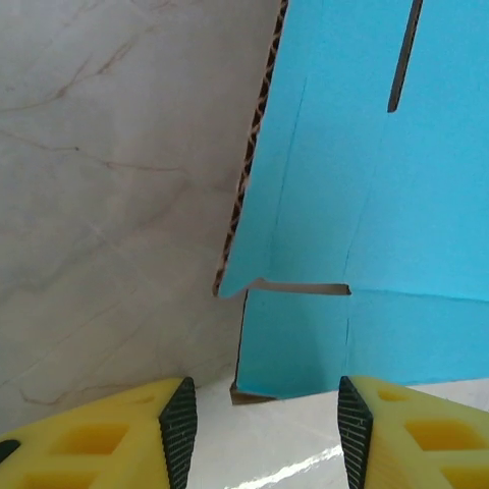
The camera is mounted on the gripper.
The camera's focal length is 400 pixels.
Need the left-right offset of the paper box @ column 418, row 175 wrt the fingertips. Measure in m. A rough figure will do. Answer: Right 0.04 m.
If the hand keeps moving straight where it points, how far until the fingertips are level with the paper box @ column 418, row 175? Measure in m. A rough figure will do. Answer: 0.04 m.
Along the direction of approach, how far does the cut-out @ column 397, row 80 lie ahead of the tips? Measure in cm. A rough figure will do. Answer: 4 cm.
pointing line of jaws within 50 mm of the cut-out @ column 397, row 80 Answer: No.
